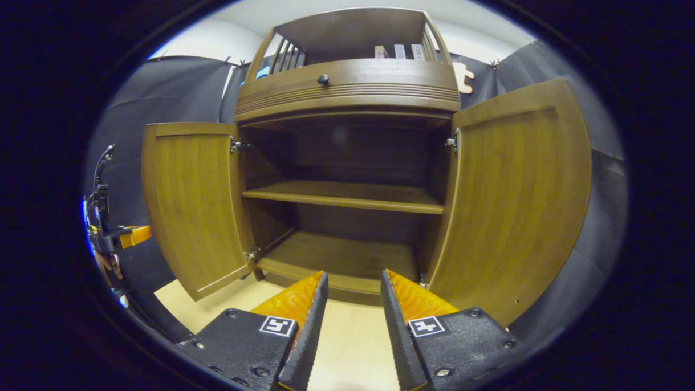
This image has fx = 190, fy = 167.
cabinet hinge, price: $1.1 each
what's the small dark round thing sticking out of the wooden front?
it's a knob for pulling the drawer open.
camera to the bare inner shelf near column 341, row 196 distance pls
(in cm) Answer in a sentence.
From where the picture was taken, the bare inner shelf near column 341, row 196 is about 41.8 cm away.
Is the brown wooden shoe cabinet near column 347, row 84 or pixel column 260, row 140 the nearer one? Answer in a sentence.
In the depth comparison of the brown wooden shoe cabinet near column 347, row 84 and pixel column 260, row 140, the closer one is the brown wooden shoe cabinet near column 347, row 84.
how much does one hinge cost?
$1.1 each
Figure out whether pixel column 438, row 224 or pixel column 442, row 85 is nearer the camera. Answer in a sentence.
Comparing how far pixel column 442, row 85 and pixel column 438, row 224 are from the camera, the nearer is pixel column 442, row 85.
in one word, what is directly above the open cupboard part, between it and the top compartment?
drawer
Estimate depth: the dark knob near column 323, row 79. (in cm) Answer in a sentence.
The range from the camera to the dark knob near column 323, row 79 is 30.0 cm.
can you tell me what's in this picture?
a brown wooden cabinet with its two doors wide open and empty shelves inside, seen from between a gripper's black and orange fingers, with dark curtains around.
